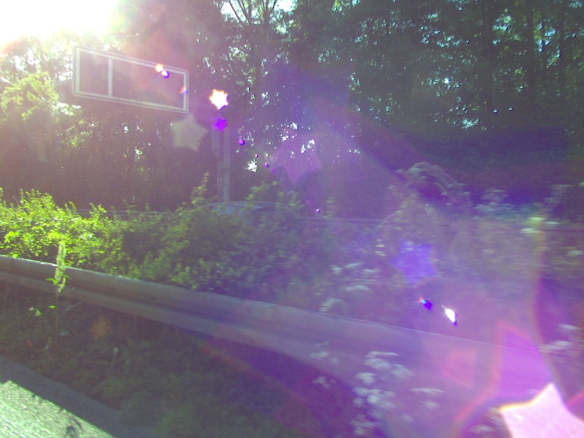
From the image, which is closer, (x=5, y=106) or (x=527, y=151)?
(x=527, y=151)

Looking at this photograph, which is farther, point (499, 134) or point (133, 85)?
point (133, 85)

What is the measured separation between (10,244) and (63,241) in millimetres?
1216

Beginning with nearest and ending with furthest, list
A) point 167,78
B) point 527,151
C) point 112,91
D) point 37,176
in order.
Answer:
1. point 527,151
2. point 112,91
3. point 167,78
4. point 37,176

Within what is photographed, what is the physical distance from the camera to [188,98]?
953 inches

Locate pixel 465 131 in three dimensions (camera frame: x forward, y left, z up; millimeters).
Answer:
(20116, -6559, 3213)

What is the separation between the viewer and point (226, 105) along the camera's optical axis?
94.5 feet

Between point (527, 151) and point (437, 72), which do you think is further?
point (437, 72)

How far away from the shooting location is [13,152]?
48211mm

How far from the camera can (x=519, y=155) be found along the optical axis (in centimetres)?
1799

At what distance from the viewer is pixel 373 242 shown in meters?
3.84

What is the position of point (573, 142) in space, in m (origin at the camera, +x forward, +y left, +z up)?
(17.42, -9.19, 2.42)

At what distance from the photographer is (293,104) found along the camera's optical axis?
22.6m

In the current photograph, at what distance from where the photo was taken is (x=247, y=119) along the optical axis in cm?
2818

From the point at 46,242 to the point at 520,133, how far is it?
1617 cm

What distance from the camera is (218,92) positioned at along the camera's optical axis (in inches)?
1105

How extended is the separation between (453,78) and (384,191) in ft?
29.8

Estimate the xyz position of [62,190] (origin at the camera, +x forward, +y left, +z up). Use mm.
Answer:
(39817, 17025, 2036)

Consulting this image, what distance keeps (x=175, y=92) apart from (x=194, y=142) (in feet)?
15.7

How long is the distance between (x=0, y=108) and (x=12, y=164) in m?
16.5

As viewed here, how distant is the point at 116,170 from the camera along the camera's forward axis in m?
41.4

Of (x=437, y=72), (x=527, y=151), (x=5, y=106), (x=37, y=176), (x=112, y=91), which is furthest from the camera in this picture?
(x=5, y=106)

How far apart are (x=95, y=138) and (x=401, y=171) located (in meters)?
27.6
